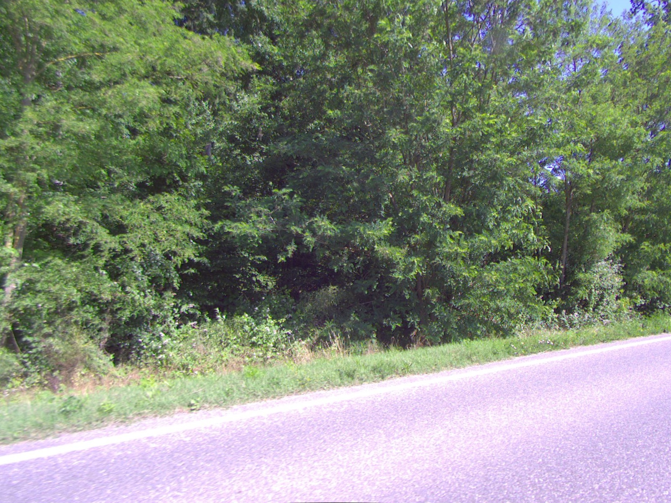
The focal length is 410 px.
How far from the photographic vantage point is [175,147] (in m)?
8.75

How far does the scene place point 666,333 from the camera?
875 centimetres

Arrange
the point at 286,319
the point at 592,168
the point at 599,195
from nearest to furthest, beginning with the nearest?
the point at 286,319
the point at 592,168
the point at 599,195

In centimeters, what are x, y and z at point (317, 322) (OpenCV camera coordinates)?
(-48, 180, 1093)

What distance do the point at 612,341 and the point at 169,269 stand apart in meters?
9.12

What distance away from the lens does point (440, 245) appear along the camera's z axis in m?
8.50

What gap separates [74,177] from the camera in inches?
280

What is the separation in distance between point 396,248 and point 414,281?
102 inches

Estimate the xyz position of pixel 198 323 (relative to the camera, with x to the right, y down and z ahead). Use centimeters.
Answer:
(-352, 179, 1062)

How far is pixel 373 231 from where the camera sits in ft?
28.0

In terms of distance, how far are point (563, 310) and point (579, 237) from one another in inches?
92.8

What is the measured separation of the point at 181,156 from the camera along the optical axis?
907 centimetres

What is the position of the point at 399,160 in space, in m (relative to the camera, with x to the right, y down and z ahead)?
(1.82, -2.52, 11.90)

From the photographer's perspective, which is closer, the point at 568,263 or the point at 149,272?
the point at 149,272

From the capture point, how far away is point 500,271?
30.5ft

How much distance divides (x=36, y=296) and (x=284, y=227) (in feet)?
14.9

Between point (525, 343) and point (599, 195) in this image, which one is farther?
point (599, 195)

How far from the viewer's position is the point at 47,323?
751 centimetres

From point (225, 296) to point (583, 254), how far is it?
11.4 m

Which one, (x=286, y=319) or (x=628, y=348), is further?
(x=286, y=319)

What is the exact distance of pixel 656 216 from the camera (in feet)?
48.8

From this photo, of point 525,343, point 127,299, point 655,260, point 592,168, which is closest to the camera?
point 525,343

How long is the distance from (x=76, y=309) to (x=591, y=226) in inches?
555
